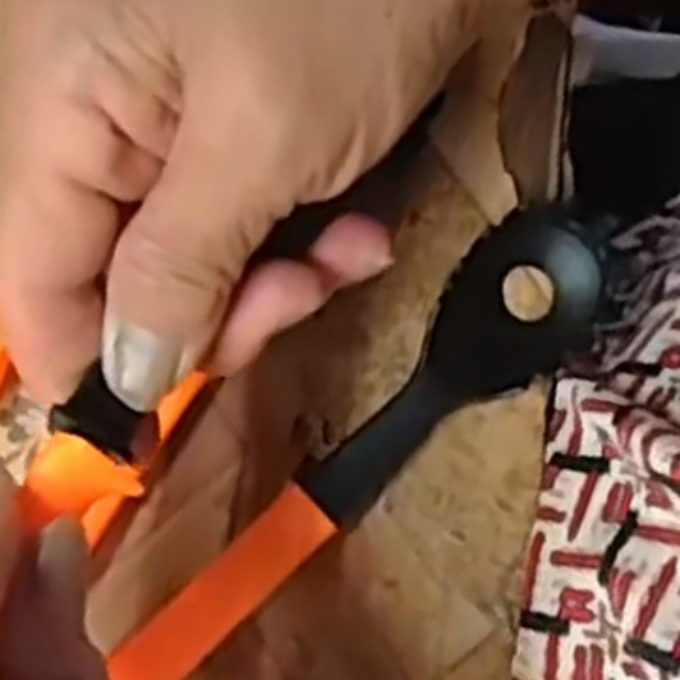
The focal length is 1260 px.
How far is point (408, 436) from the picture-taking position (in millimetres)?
309

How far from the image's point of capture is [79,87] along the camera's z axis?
203 millimetres

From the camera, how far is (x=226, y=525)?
0.309 meters

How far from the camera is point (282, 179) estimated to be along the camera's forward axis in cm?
20.5

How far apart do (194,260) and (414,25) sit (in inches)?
2.14

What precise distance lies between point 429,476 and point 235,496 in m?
0.048

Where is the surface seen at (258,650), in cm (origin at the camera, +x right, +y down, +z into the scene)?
(-2.0, 7.5, 30.8)

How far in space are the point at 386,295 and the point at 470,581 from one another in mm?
73

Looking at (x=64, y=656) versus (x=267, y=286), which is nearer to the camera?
(x=64, y=656)

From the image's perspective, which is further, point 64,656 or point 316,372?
point 316,372

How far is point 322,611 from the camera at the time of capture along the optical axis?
1.015ft

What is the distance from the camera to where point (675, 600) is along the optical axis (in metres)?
0.270

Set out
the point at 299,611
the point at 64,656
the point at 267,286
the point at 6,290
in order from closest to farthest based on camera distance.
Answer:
the point at 64,656 < the point at 6,290 < the point at 267,286 < the point at 299,611

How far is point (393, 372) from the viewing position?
0.322m

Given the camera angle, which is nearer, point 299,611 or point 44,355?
point 44,355

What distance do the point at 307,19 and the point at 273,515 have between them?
13.6cm

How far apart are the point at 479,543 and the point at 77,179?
0.498ft

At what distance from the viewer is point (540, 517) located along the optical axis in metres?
0.315

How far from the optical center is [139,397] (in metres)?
0.228

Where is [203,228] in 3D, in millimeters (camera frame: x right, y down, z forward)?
(-23, -19, 212)

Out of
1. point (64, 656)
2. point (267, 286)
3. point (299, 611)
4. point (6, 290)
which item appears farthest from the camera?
point (299, 611)

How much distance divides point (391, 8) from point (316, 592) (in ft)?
0.516

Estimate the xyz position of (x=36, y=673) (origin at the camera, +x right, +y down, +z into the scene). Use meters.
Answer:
(-0.046, 0.050, 0.189)
